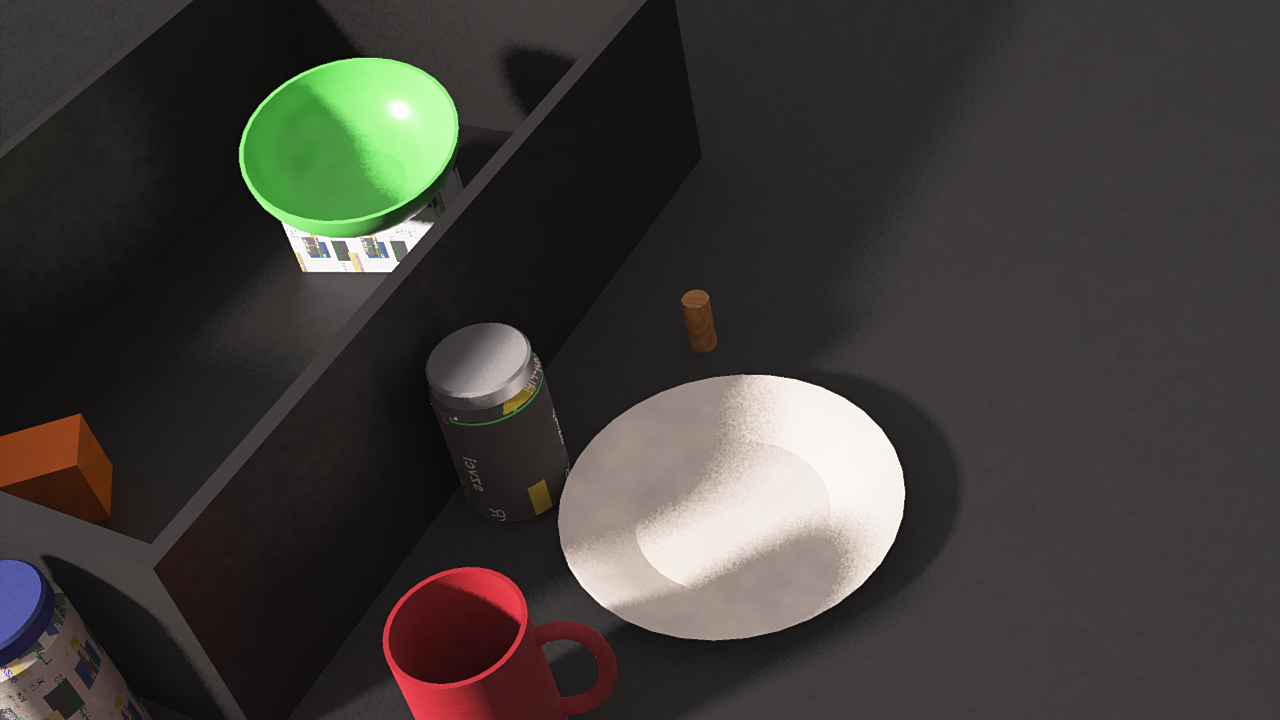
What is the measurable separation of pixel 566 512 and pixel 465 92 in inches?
19.42

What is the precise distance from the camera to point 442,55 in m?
1.273

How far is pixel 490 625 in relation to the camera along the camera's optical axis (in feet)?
2.708

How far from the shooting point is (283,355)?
1.129 m

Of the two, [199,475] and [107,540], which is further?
[199,475]

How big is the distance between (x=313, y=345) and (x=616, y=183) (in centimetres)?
26.3

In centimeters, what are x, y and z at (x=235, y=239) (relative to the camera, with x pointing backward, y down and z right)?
(-125.2, -10.2, -34.2)

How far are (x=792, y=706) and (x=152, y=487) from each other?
493mm

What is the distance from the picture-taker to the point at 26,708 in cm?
78.7

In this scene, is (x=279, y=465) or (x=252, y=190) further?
(x=252, y=190)

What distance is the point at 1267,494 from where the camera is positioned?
0.882m

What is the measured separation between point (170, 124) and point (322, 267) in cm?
18.1

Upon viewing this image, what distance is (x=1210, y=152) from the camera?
1.121 meters

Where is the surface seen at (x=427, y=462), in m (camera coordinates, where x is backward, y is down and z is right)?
(-0.961, 0.067, -0.138)

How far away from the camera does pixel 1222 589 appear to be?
33.05 inches

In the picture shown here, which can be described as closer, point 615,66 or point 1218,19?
point 615,66

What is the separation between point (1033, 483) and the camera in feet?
3.013
